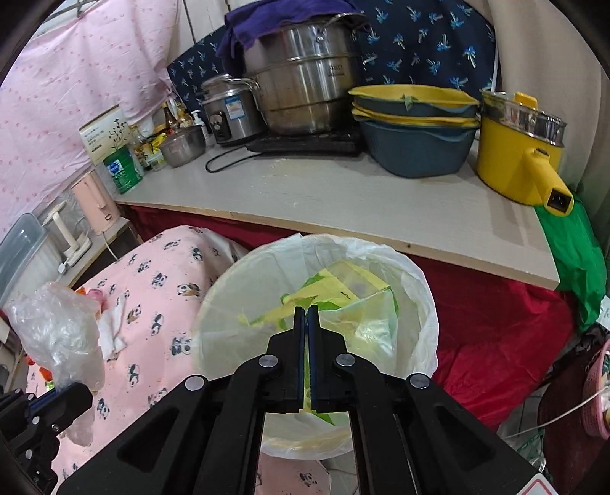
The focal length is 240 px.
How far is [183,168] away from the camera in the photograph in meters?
0.69

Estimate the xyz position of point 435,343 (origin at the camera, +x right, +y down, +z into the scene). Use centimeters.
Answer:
(10.8, 7.3, 16.6)

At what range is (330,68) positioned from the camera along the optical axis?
0.36 metres

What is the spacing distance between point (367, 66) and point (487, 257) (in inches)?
28.49

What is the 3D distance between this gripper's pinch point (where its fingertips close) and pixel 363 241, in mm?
165

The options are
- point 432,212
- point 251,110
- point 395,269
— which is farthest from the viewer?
point 251,110

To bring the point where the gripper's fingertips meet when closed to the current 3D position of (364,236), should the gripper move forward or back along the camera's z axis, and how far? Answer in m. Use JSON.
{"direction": "forward", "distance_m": 0.148}

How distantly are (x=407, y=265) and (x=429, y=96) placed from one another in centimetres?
39.7

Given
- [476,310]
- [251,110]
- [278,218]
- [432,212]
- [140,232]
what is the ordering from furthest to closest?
[140,232], [251,110], [476,310], [278,218], [432,212]

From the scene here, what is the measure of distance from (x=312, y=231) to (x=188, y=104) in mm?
1235

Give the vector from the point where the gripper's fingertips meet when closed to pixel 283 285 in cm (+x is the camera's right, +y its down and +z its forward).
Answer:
(-3.5, 0.6, 21.4)

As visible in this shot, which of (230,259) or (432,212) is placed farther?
(230,259)

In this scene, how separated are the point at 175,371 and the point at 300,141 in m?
0.46

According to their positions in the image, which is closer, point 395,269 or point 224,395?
point 224,395

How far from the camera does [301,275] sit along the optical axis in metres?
0.34

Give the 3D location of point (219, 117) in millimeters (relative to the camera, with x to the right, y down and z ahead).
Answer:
(-272, -431, 610)

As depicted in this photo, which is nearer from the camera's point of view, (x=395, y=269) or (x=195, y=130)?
(x=395, y=269)

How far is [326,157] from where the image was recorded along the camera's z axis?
1.534 feet

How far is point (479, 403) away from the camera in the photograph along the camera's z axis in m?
0.42

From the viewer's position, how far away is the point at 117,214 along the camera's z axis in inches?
28.27

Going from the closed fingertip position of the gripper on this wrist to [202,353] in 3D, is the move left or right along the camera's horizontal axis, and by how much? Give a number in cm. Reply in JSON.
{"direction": "left", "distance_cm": 11.1}

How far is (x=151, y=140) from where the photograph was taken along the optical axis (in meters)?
0.86

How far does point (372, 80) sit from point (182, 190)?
0.69 meters

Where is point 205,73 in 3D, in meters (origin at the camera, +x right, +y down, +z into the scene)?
(-0.472, -0.855, 0.782)

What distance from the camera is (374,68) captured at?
0.57 meters

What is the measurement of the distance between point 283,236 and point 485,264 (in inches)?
11.81

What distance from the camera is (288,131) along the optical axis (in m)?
0.48
